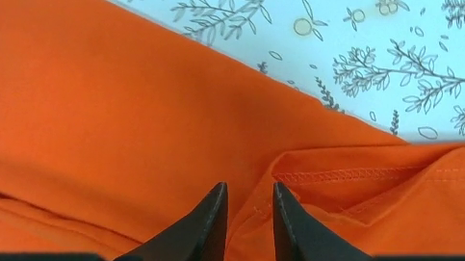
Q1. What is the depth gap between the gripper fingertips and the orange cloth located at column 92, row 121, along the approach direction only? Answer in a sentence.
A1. Counting only the direction the gripper points, the orange cloth located at column 92, row 121 is ahead of the jaw tips by 5.0 centimeters.

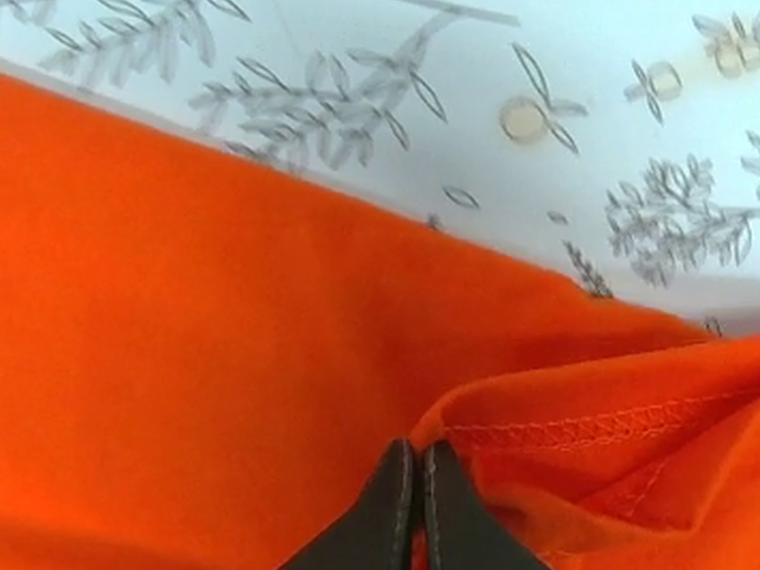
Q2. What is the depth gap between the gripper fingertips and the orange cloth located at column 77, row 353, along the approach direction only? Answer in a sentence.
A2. Counting only the direction the gripper points, the orange cloth located at column 77, row 353 is ahead of the jaw tips by 2.9 centimeters.

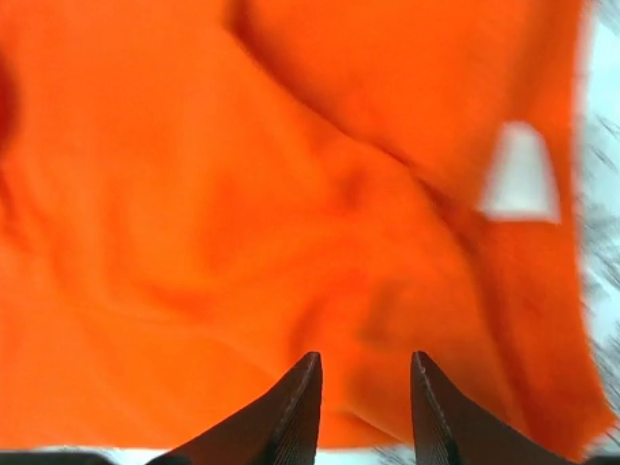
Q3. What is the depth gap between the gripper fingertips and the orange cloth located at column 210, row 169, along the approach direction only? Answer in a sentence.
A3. Counting only the direction the gripper points, the orange cloth located at column 210, row 169 is ahead of the jaw tips by 7.6 centimeters.

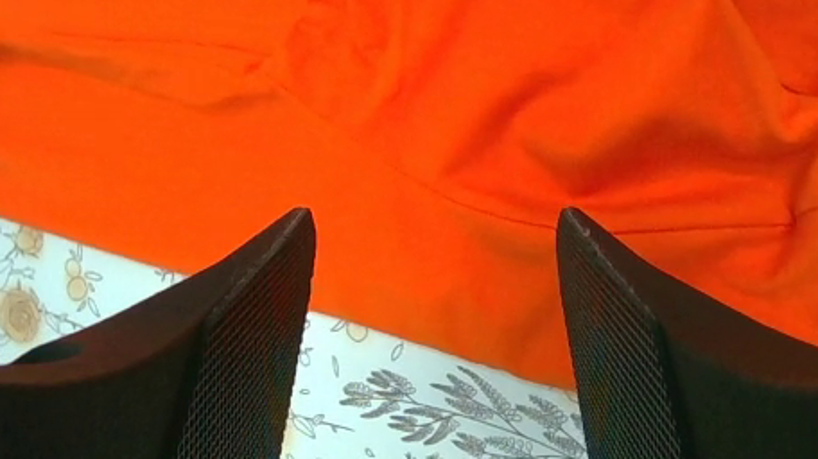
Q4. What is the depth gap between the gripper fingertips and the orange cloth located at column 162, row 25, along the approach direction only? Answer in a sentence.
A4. Counting only the direction the gripper points, the orange cloth located at column 162, row 25 is ahead of the jaw tips by 15.1 centimeters.

